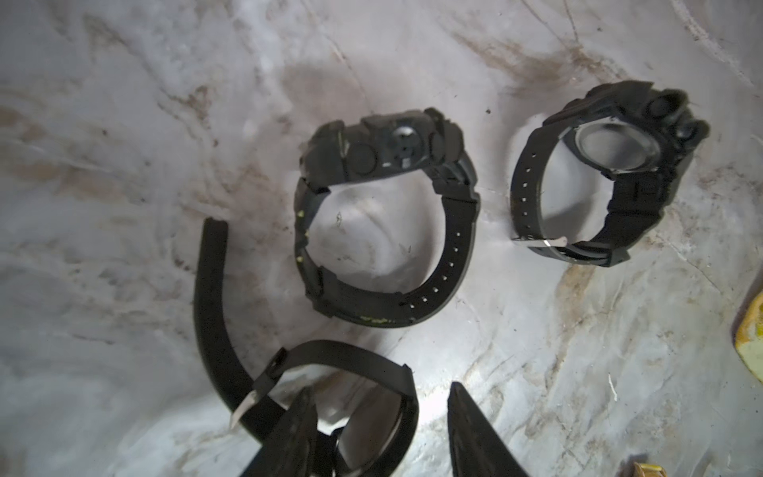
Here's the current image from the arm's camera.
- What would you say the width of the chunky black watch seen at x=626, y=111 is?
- Approximately 7.3 centimetres.
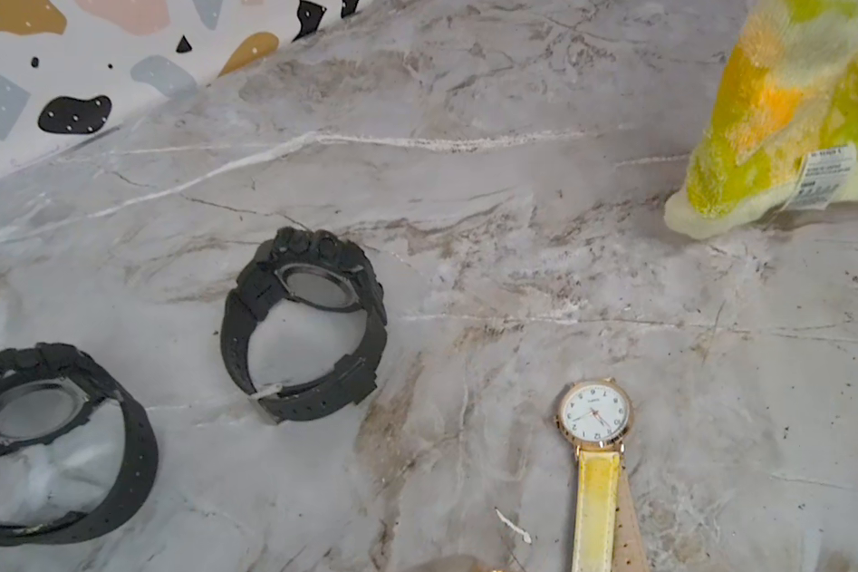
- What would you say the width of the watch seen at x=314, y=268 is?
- Approximately 7.5 centimetres.
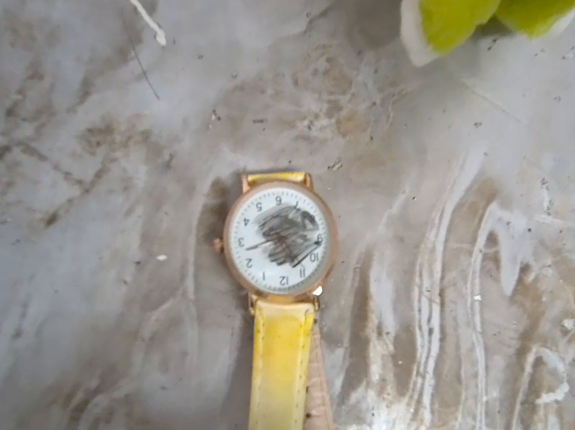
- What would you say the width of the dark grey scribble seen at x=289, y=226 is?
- Approximately 1.5 centimetres.
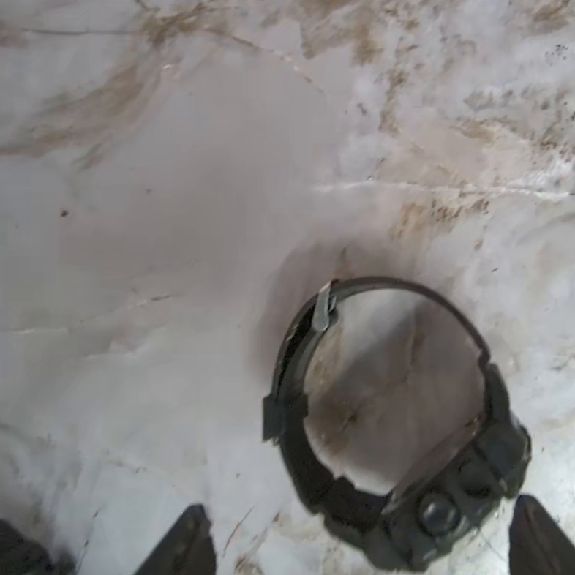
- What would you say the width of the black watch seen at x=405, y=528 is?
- Approximately 7.5 centimetres.
